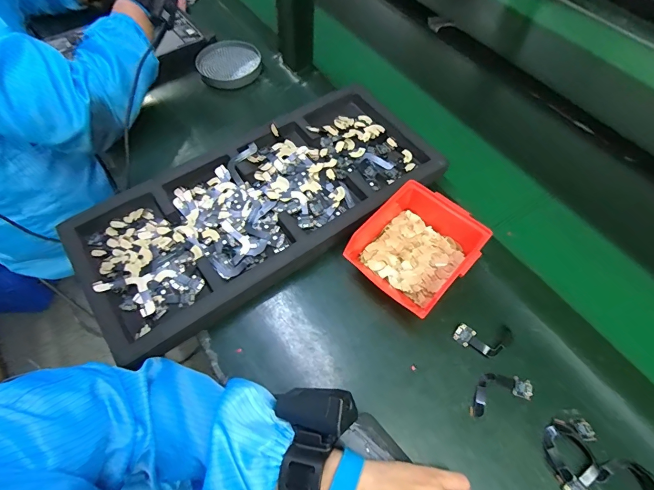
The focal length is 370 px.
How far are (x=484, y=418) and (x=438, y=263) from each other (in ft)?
0.590

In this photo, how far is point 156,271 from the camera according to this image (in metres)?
0.453

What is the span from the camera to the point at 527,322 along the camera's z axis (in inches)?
17.51

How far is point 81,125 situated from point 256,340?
0.385 m

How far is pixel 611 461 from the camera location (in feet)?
1.220

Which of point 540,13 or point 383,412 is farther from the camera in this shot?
point 540,13

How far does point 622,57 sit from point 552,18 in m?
0.191

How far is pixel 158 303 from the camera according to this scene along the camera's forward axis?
43.4 cm

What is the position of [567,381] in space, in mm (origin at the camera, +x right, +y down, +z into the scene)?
(271, 153, 414)

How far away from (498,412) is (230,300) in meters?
0.316

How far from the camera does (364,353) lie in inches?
16.67

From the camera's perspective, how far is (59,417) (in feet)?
0.911

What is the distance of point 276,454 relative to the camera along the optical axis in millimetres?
307

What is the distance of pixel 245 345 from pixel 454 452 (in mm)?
248

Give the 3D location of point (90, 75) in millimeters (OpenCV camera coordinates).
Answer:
(-330, -236, 514)

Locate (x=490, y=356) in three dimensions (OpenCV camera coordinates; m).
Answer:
(0.187, 0.127, 0.422)

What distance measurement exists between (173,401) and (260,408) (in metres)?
0.087

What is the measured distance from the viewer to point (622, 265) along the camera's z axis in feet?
1.625

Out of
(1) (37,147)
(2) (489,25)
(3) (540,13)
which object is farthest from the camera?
(2) (489,25)

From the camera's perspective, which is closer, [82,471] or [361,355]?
[82,471]

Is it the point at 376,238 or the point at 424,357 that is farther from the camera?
the point at 376,238

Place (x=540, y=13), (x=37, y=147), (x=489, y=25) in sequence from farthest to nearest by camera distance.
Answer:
(x=489, y=25) > (x=540, y=13) > (x=37, y=147)

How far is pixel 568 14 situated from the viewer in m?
0.915
